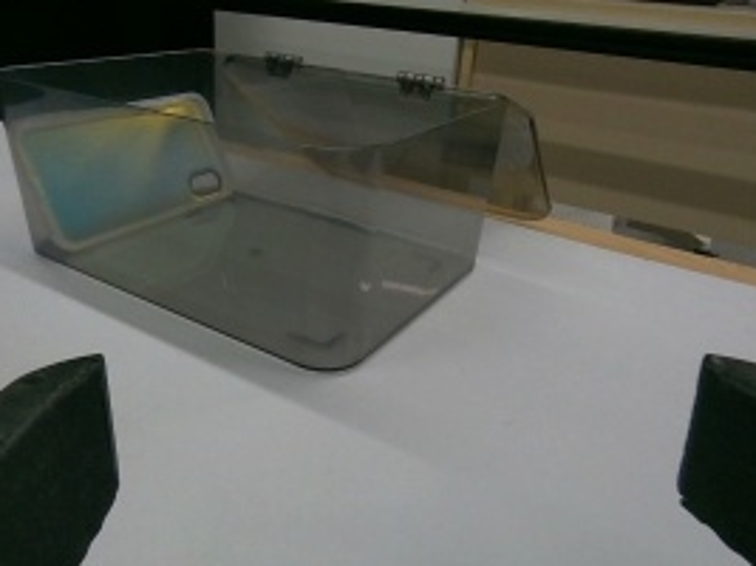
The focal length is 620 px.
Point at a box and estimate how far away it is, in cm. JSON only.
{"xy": [261, 188], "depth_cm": 24.0}
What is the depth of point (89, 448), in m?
0.084
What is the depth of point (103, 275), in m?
0.327
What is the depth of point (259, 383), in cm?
26.2
